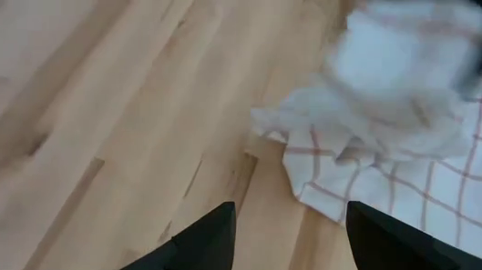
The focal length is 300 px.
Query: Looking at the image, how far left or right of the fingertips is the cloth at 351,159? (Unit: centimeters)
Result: right 9.2 centimeters
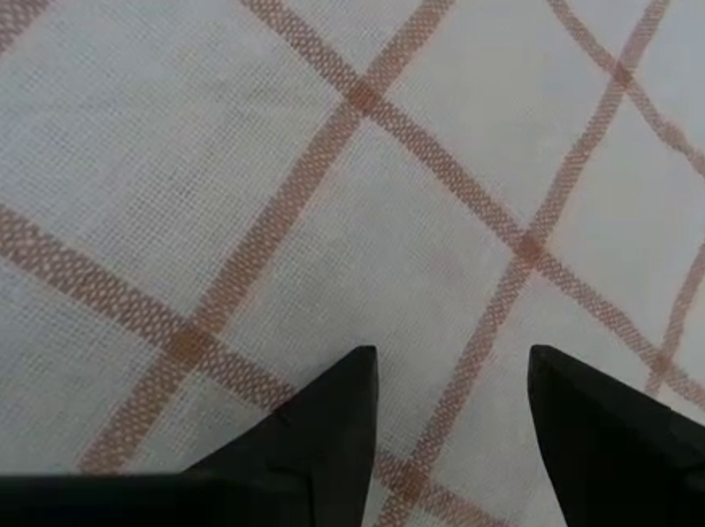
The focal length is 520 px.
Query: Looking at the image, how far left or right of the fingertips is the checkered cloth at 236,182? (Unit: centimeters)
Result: left 4.7 centimeters
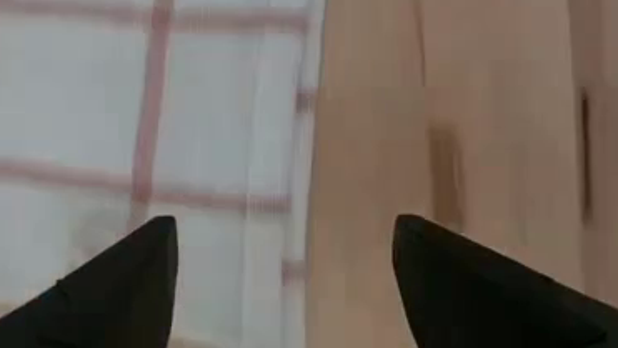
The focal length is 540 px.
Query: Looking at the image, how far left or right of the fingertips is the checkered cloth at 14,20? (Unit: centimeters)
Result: left 9.3 centimeters
